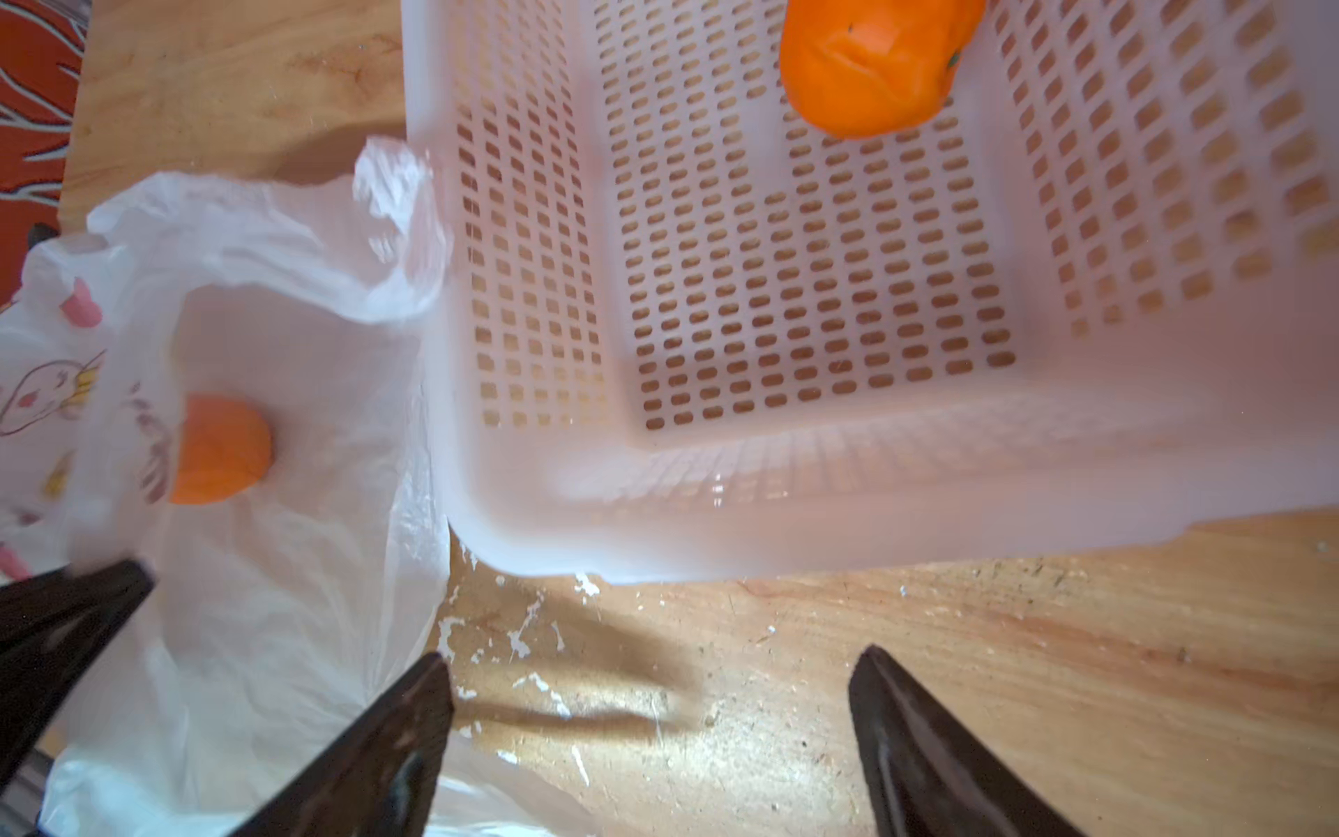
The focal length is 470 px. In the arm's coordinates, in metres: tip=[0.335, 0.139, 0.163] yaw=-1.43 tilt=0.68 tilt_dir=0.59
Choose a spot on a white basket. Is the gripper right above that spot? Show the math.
White basket: pixel (792, 350)
Spot straight below the gripper: (755, 560)
Gap right in the image ≈ 0.021 m
Gap up in the image ≈ 0.096 m
Image right, in the arm's axes = (cos(yaw), sin(yaw)) = (cos(-1.43), sin(-1.43)) = (0.140, -0.990)
Image up, in the arm's axes = (-sin(yaw), cos(yaw)) = (0.990, 0.140)
Move = gap right × image right + gap up × image up = 0.021 × (0.140, -0.990) + 0.096 × (0.990, 0.140) = (0.098, -0.007) m
Goal = tip + move = (0.335, 0.139) + (0.098, -0.007) = (0.433, 0.132) m
Distance to move = √(0.098² + (-0.007)²) = 0.098 m
Lined up (within 0.02 m)? 0.098 ≥ 0.02, so no
